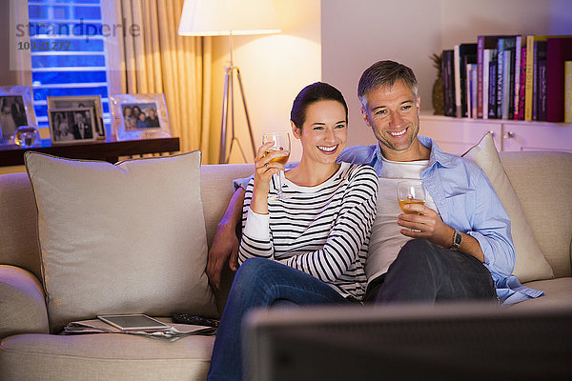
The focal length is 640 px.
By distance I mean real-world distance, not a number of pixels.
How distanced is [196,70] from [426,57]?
5.14ft

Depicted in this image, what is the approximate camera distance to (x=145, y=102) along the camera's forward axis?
3.96m

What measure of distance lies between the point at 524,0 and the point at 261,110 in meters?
1.67

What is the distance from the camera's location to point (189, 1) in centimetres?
367

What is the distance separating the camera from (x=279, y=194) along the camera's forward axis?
6.13ft

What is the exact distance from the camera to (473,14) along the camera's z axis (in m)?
3.78

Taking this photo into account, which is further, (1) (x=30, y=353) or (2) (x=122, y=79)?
(2) (x=122, y=79)

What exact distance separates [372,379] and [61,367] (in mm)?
1462

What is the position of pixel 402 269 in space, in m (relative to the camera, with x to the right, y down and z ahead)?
(0.26, 0.17, 1.41)

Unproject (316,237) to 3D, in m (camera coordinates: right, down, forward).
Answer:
(0.09, 0.14, 1.95)

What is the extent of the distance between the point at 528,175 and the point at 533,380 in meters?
2.11

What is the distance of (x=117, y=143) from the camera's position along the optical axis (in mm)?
3717

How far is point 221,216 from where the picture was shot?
2.26 metres

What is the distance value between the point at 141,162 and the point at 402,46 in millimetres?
2188

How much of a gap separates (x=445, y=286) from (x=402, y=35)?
2.52m

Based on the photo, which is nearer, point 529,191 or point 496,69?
point 529,191

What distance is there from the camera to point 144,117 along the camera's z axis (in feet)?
12.9

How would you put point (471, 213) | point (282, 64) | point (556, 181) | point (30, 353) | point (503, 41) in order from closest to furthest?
1. point (30, 353)
2. point (471, 213)
3. point (556, 181)
4. point (503, 41)
5. point (282, 64)

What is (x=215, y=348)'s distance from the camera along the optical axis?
1611 millimetres

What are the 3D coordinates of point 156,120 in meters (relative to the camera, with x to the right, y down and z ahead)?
(-0.79, -0.43, 3.96)

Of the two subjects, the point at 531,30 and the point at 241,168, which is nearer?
the point at 241,168

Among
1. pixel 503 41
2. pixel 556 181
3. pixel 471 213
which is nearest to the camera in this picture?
pixel 471 213

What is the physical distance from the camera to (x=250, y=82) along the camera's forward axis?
13.8ft
